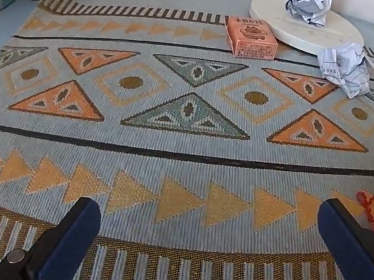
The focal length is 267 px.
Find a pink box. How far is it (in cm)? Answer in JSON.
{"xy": [251, 36], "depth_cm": 23.9}
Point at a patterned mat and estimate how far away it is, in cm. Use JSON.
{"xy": [166, 138], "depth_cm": 17.0}
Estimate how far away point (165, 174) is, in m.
0.152
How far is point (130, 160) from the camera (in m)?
0.155
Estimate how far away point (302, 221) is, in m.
0.139
